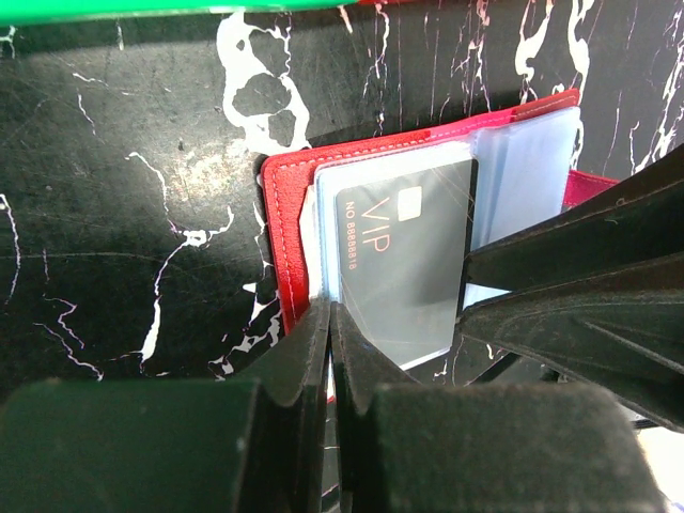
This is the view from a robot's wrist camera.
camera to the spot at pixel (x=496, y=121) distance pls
About 16.6 cm.
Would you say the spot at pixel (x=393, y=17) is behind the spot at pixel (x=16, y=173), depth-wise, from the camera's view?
Yes.
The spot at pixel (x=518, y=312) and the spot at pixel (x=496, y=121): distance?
About 7.9 cm.
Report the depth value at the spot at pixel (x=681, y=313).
About 11.9 cm.
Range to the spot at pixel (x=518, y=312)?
About 13.5 cm.
